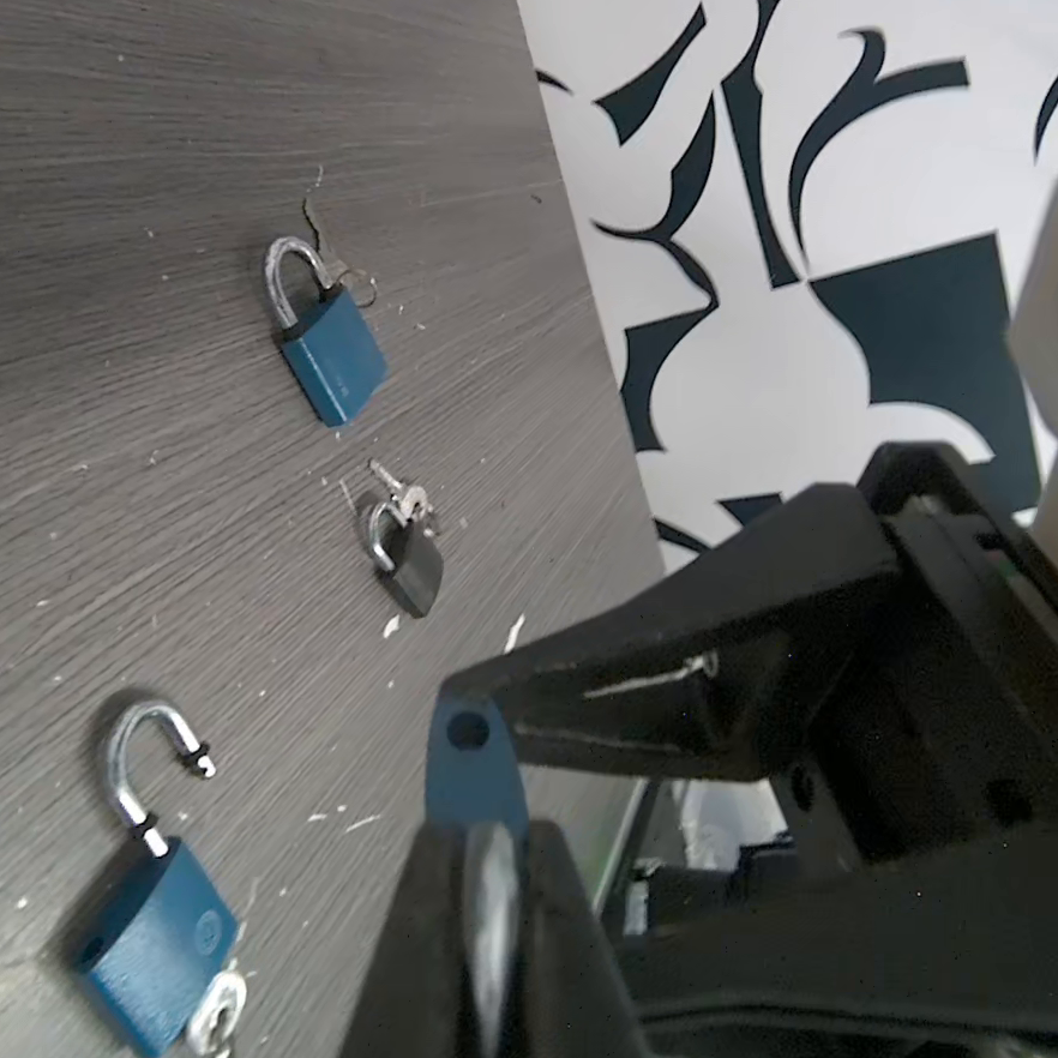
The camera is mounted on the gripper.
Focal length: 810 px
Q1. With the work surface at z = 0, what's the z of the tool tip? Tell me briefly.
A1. The drop is 6.3in.

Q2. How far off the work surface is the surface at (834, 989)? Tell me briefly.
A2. It's 7.7in up.

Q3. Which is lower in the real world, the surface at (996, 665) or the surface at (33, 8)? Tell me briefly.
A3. The surface at (33, 8) is lower.

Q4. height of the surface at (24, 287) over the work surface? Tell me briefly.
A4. It's 0.0in up.

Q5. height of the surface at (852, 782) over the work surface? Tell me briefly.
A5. It's 7.6in up.

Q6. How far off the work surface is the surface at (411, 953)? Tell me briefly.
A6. Its height is 6.7in.

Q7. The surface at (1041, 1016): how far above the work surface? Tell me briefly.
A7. Its height is 8.5in.

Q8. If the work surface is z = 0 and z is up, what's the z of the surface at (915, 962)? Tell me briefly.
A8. Its height is 8.0in.

